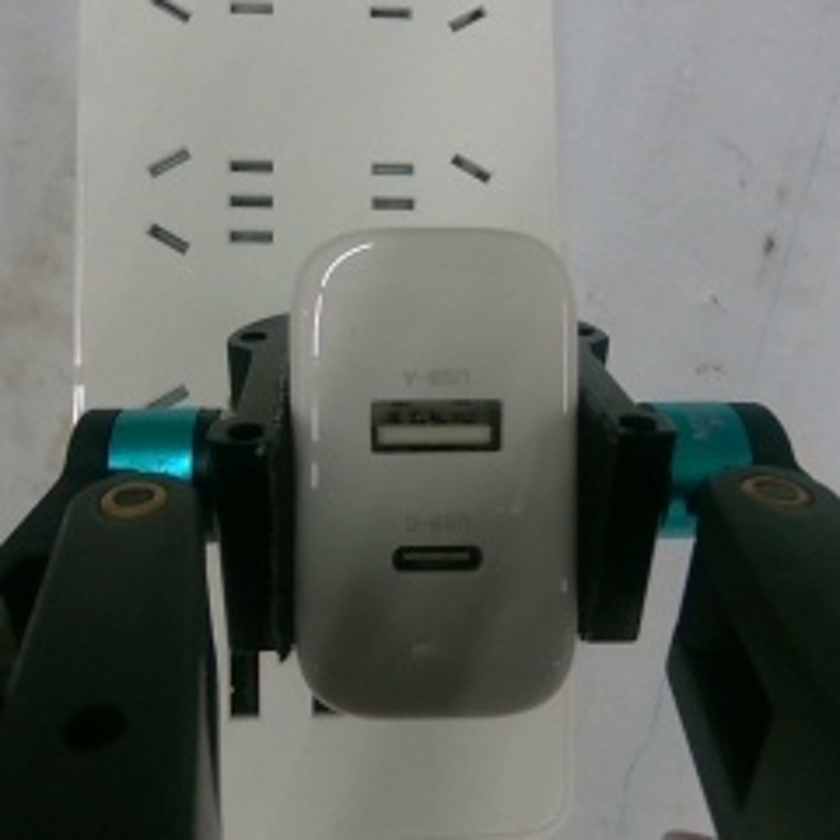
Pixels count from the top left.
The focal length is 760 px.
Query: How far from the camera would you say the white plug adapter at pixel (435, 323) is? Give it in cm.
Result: about 8.8cm
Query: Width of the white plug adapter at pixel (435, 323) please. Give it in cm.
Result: about 3.2cm
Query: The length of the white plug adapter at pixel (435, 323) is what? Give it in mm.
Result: about 57mm
